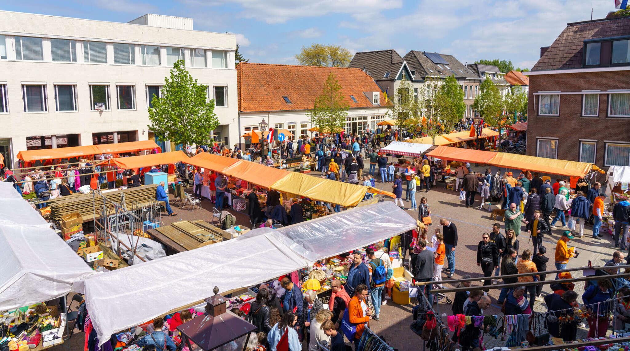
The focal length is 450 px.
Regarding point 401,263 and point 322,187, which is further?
point 322,187

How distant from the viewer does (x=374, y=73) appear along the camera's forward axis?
166 ft

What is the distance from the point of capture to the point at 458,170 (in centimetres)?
2070

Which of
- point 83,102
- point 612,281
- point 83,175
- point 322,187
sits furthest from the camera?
point 83,102

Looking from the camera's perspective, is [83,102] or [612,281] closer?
[612,281]

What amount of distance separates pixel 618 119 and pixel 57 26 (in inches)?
1218

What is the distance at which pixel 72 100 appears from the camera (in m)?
28.0

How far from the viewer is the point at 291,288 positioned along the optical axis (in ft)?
27.7

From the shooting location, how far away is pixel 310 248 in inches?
399

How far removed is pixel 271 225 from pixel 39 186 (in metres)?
11.8

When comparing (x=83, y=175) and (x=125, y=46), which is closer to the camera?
(x=83, y=175)

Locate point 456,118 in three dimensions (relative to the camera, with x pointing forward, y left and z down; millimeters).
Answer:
(36594, -11442, -4599)

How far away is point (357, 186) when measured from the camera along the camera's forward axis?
46.2 feet

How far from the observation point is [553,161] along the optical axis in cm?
1909

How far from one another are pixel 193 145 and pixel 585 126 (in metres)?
23.7

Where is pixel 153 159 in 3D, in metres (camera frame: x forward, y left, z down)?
(20.70, 7.34, -0.74)

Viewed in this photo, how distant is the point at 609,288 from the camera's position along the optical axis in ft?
27.7

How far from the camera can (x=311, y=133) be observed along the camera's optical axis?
3947 centimetres

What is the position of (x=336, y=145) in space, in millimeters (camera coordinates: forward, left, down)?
(32562, -1555, -2173)

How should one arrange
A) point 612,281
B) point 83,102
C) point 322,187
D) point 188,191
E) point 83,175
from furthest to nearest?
point 83,102, point 188,191, point 83,175, point 322,187, point 612,281

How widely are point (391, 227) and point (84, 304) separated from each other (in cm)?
713

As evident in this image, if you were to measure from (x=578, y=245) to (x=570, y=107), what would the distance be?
12534mm

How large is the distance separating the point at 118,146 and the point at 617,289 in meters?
25.5
